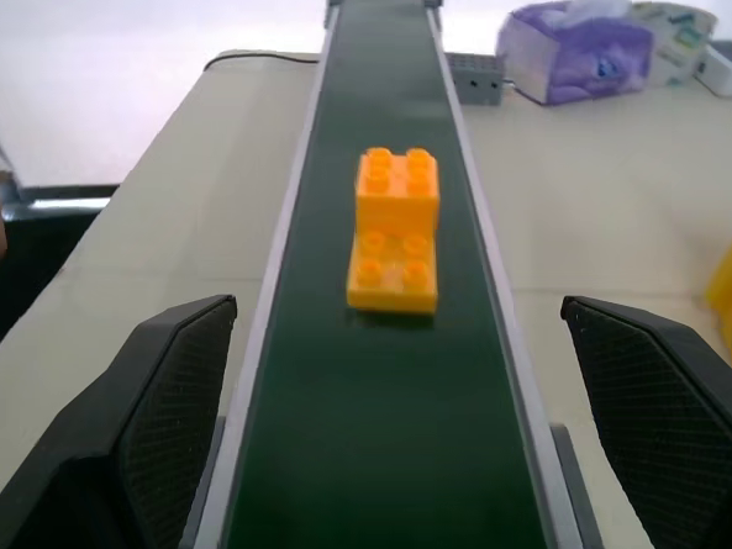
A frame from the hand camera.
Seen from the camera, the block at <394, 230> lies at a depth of 6.7 in.
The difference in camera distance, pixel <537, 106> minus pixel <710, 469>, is 16.3 in.
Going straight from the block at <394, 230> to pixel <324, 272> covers 1.2 in.
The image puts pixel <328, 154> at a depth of 10.0 in.
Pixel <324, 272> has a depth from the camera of 7.2 in.
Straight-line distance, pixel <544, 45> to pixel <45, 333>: 18.2 in.
